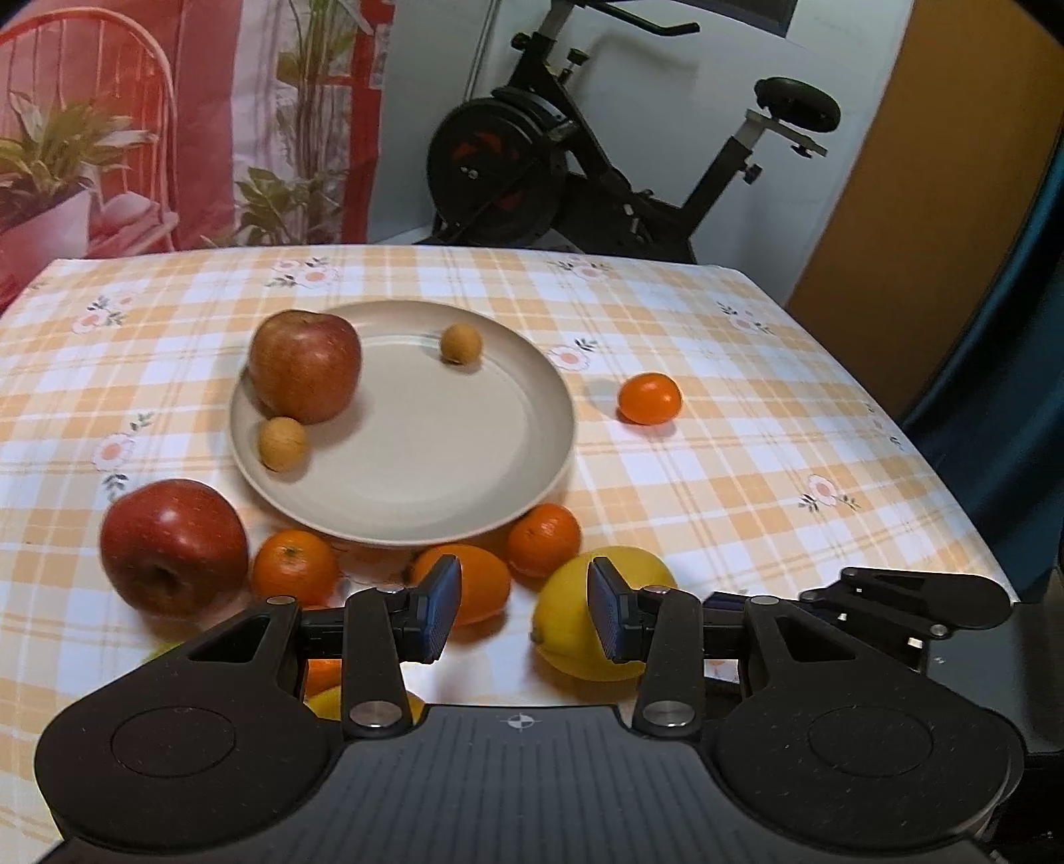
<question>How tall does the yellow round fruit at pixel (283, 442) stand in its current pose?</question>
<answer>2.9 centimeters</answer>
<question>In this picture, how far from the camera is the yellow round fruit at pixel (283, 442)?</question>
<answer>22.6 centimeters</answer>
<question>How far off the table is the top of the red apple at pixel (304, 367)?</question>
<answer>6.2 centimeters</answer>
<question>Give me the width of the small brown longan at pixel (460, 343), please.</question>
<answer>2.7 centimeters</answer>
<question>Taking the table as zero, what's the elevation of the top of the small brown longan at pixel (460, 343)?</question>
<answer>2.7 centimeters</answer>
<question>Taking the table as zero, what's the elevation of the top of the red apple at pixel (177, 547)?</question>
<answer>5.8 centimeters</answer>
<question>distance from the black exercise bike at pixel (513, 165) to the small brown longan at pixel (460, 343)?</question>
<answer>111.6 centimeters</answer>
